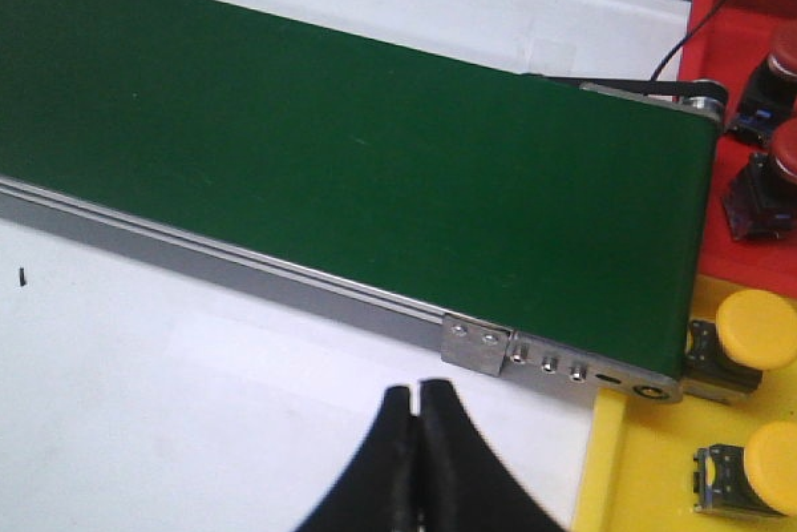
Question: Estimate depth: the yellow button seen at [791, 464]. No need to be exact.
Answer: 269mm

Question: What's the camera's distance to the yellow tray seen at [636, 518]? No need to be exact.
Answer: 333mm

Question: Side of the yellow tray with respect to the end effector: left or right?
Answer: right

